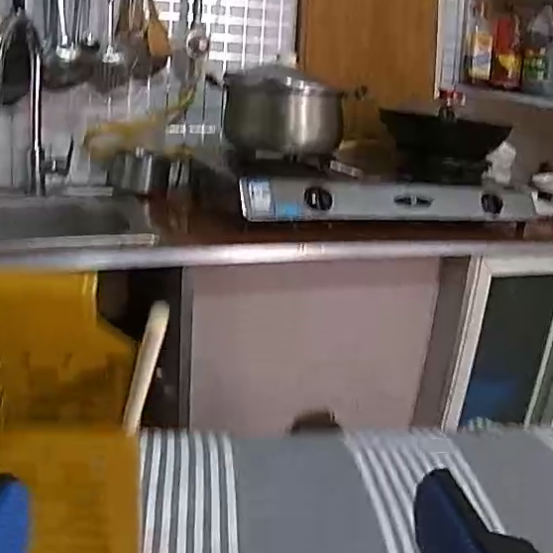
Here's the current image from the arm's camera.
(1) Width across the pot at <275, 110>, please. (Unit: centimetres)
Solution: ~23.8 cm
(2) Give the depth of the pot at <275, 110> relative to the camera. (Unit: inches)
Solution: ~44.0 in
